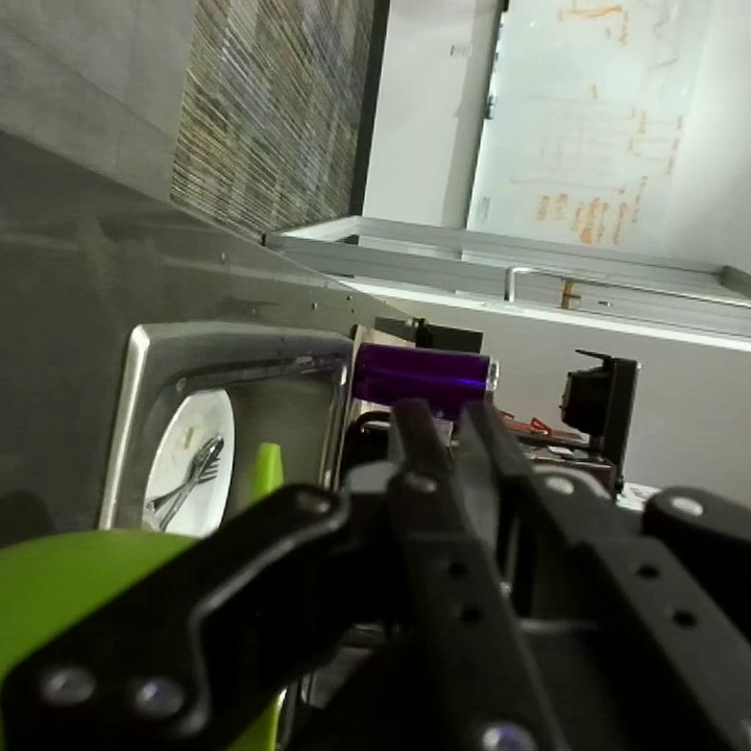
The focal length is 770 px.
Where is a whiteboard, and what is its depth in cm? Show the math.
Pixel: (594, 55)
Opposite edges: (493, 97), (685, 131)
Apparent size = √((685 - 493)² + (131 - 97)²) = 195 px
Actual size ≈ 118.3 cm
Distance from the camera = focal length × actual size / apparent size = 770 × 118.3 / 195 = 467.1 cm
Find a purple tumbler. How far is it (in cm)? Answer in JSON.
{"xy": [441, 377], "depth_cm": 86.3}
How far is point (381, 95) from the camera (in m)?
5.043
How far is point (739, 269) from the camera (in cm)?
460.8
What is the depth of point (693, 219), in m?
4.725
